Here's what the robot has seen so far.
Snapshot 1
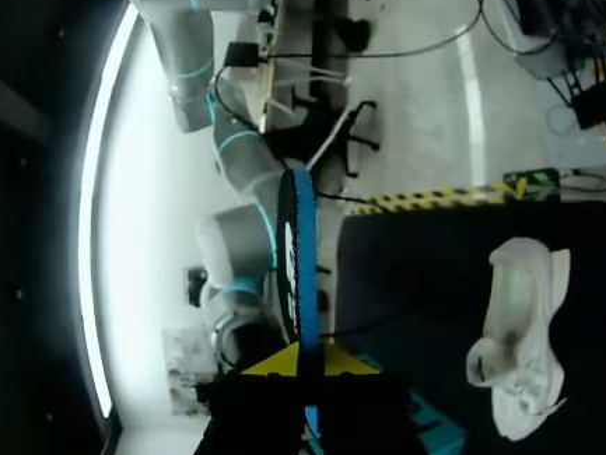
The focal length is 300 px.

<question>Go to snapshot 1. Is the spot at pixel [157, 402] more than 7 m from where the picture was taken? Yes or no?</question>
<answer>No.</answer>
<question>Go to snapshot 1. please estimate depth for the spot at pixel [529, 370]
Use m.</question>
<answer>0.23</answer>
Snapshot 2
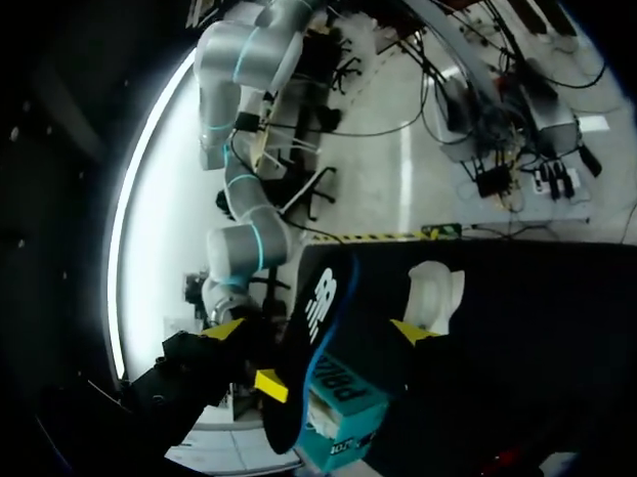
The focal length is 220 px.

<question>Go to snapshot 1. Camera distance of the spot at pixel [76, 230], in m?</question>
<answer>2.17</answer>
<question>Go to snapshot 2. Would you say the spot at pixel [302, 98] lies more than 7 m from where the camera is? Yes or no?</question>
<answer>No.</answer>
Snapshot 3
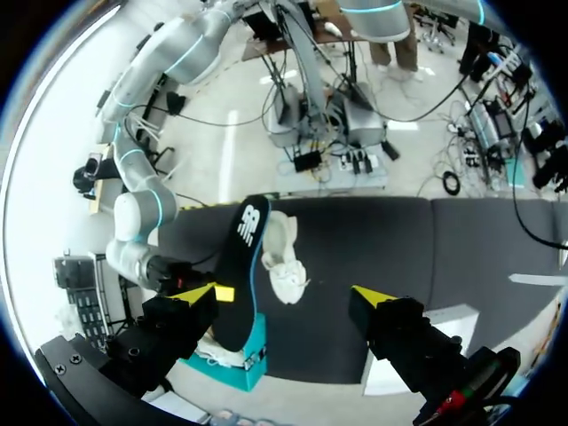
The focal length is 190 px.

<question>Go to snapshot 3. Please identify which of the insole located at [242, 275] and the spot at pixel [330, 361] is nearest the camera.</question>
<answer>insole located at [242, 275]</answer>
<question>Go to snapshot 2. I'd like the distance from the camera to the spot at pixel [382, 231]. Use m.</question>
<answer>1.62</answer>
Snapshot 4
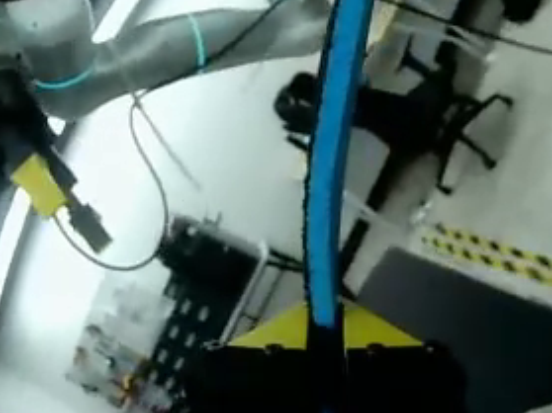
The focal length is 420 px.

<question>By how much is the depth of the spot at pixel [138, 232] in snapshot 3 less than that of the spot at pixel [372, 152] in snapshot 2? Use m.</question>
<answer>1.53</answer>
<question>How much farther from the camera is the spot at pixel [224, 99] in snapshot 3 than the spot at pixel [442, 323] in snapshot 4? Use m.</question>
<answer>1.27</answer>
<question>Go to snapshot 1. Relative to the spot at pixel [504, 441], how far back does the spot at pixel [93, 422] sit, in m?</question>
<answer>1.94</answer>
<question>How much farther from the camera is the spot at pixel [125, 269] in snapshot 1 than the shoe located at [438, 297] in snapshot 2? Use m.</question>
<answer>2.41</answer>
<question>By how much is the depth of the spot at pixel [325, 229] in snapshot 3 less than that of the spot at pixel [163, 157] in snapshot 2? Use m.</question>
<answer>1.87</answer>
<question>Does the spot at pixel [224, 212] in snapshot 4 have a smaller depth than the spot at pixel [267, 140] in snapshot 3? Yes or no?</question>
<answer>No.</answer>
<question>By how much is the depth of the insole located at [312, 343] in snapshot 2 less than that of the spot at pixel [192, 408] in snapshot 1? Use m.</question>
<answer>2.78</answer>
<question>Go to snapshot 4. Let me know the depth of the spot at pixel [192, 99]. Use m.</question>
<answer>3.03</answer>
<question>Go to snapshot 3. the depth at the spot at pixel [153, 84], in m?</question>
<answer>2.31</answer>
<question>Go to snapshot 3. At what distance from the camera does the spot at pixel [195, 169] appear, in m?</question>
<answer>1.80</answer>
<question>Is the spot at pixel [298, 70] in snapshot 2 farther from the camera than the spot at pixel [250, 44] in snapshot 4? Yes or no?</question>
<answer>Yes.</answer>
